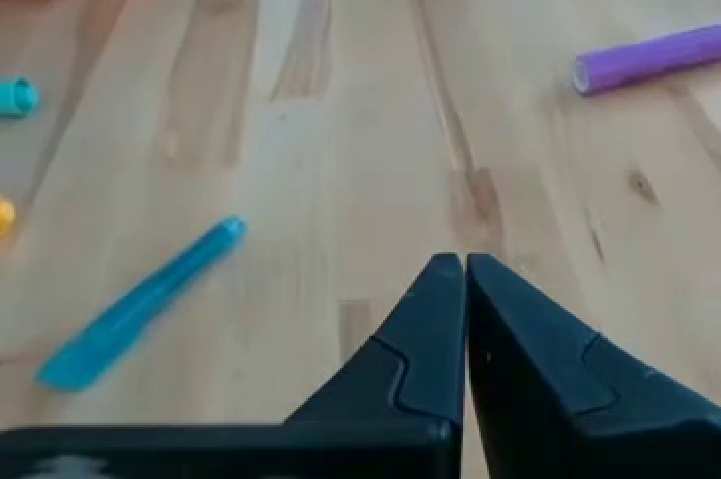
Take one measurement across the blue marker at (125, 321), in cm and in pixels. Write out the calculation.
Actual size ≈ 8.6 cm
Opposite edges: (52, 387), (240, 220)
Size in pixels = sqrt((240 - 52)^2 + (387 - 220)^2) = 251 px
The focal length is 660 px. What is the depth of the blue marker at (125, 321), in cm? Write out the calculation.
Depth = focal length * actual size / size in pixels = 660 * 8.6 / 251 = 22.6 cm
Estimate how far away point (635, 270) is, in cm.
24.4
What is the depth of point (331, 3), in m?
0.406
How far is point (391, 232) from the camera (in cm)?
26.3
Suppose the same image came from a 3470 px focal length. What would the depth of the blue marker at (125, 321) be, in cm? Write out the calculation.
Depth = focal length * actual size / size in pixels = 3470 * 8.6 / 251 = 118.9 cm
